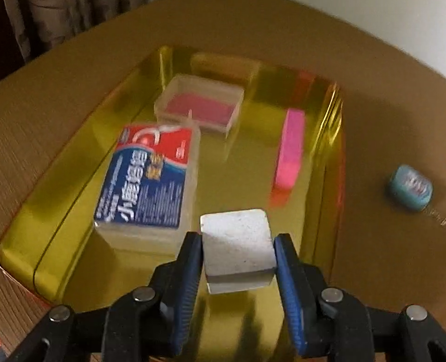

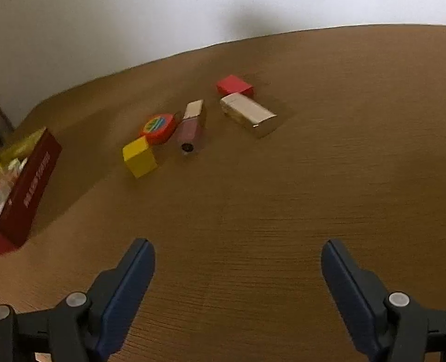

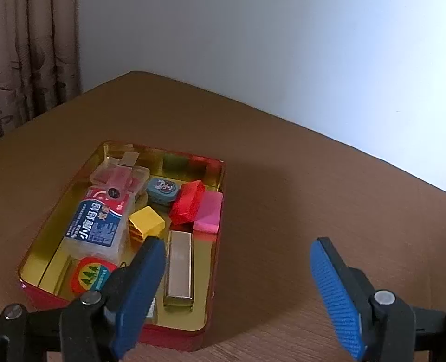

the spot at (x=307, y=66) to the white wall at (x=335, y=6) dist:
15 cm.
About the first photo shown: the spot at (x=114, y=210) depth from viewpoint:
18 cm.
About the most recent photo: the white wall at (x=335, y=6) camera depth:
45 cm.
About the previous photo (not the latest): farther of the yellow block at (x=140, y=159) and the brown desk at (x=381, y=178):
The yellow block.
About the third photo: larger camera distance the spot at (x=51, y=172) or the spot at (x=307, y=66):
The spot at (x=307, y=66).
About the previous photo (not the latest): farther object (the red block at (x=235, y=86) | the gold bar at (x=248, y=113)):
The red block.
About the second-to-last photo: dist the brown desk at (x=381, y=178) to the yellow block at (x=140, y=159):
26 cm.
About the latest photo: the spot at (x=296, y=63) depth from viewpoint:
55 cm.
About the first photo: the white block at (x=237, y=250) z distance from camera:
12 cm.
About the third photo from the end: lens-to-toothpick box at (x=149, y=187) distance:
19 cm.
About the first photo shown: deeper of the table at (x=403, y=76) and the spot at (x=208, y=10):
The spot at (x=208, y=10).
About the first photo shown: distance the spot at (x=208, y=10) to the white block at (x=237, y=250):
45 cm.
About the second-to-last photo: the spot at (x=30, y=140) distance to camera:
47 cm.
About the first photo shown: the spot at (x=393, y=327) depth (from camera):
7 cm.
